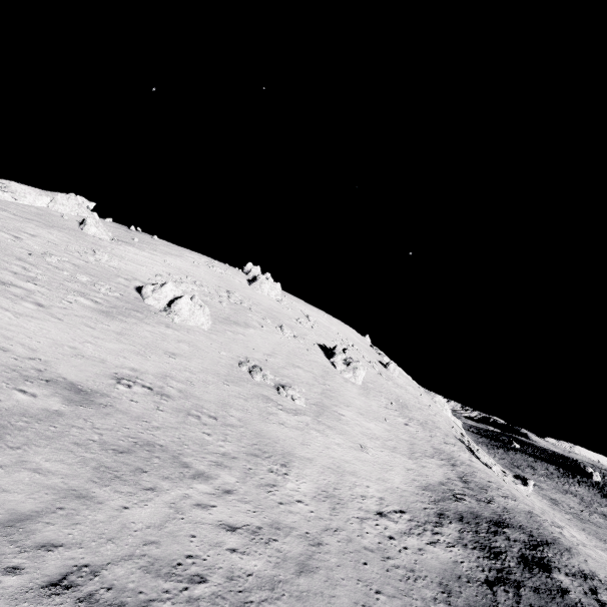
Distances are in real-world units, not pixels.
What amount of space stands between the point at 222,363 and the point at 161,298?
943 centimetres

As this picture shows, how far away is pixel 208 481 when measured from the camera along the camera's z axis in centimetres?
1403

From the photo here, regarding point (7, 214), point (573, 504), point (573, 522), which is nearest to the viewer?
point (7, 214)

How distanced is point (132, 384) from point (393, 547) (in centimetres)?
1594

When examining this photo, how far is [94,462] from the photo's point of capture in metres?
11.8

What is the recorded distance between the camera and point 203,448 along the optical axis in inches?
629

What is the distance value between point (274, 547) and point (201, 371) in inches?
544

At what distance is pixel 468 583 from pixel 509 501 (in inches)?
699

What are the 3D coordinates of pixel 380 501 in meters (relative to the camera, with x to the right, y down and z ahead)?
(4.76, 12.35, 20.35)

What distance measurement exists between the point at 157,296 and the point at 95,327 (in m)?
9.32

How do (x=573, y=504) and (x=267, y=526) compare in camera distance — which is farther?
(x=573, y=504)

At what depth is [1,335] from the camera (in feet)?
51.8

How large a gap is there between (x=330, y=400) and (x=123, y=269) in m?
26.5

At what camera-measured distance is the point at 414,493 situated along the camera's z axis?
77.9 ft

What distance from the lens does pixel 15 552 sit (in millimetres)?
7935

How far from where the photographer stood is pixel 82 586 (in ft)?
26.1

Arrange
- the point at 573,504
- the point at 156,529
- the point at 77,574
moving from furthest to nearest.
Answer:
the point at 573,504, the point at 156,529, the point at 77,574

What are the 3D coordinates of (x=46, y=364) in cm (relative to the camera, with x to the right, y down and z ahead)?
(-1255, 297, 1550)

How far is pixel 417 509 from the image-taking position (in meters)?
21.5

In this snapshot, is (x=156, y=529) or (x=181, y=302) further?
(x=181, y=302)

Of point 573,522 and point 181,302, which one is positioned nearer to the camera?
point 181,302

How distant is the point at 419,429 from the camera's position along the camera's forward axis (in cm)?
4043

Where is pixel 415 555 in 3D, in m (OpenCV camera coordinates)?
(5.58, 12.64, 16.45)
